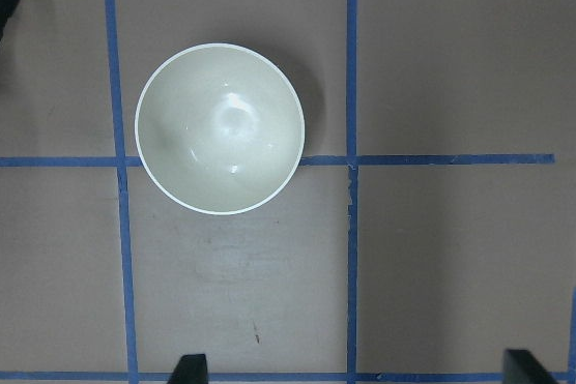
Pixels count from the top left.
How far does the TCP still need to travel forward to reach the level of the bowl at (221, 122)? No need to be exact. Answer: Approximately 341 mm
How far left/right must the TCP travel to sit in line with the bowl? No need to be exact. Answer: 110 mm to the left
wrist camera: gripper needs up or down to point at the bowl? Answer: Up
